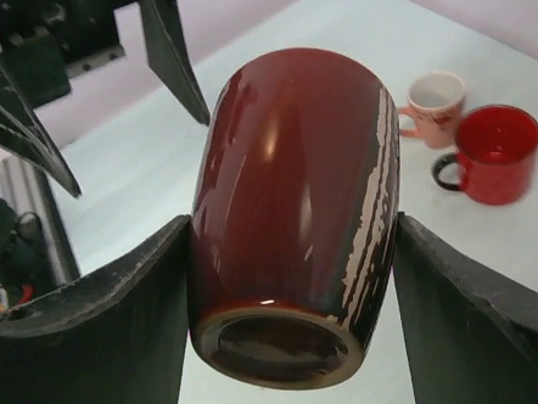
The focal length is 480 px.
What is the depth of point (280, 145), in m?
0.127
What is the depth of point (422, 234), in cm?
12.1
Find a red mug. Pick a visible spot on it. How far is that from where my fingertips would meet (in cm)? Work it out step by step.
Where the fingertips would meet: pixel (296, 223), depth ≈ 14.9 cm
Red mug: pixel (498, 136), depth ≈ 55.7 cm
Ahead = object depth − fingertip depth = 55.7 − 14.9 = 40.8 cm
Right of the fingertips ≈ 23.4 cm
Down from the fingertips ≈ -5.5 cm
Straight-line distance = √(ahead² + right² + down²) = √(40.8² + 23.4² + (-5.5)²) = 47.4 cm
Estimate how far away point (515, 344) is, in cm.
6.5
